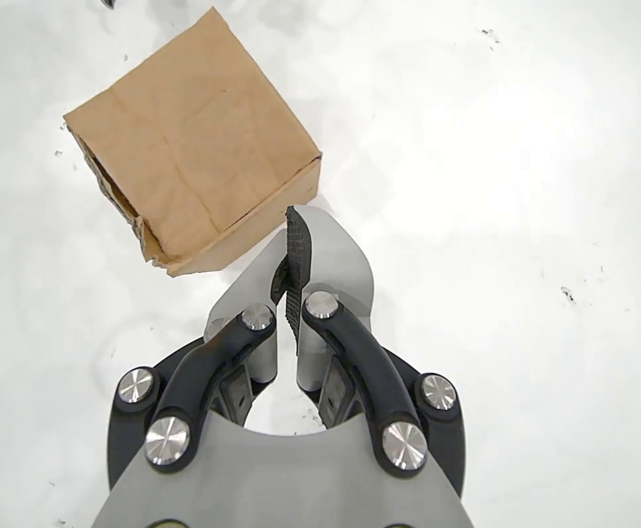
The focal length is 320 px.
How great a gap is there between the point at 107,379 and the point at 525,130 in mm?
313

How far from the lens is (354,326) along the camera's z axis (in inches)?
3.19

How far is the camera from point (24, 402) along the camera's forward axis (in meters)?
0.20

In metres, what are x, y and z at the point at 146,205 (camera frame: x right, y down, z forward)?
(-0.073, -0.023, 0.124)

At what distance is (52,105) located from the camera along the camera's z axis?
199 mm

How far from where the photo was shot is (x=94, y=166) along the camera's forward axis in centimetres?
12.4

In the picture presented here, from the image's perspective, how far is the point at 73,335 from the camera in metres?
0.20

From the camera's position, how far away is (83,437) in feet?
0.66

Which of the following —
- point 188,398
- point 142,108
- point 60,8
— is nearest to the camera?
point 188,398

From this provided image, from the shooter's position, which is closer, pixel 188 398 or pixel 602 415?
pixel 188 398

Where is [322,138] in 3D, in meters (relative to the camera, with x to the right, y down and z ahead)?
(-0.003, -0.080, 0.201)

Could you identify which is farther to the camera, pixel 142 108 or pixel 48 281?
pixel 48 281

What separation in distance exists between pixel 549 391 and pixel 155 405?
0.23 metres

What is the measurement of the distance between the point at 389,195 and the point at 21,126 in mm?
262

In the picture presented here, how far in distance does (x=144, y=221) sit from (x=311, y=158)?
7.2cm

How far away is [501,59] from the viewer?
201 millimetres

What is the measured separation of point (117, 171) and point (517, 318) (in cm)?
23.0

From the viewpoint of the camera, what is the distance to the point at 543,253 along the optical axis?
20.3 centimetres

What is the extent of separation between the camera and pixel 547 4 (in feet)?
0.66

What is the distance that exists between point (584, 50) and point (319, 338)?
27.1cm

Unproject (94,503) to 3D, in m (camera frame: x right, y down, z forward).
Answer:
(-0.146, 0.156, 0.202)

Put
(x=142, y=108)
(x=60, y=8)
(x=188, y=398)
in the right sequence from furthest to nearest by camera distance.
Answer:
1. (x=60, y=8)
2. (x=142, y=108)
3. (x=188, y=398)
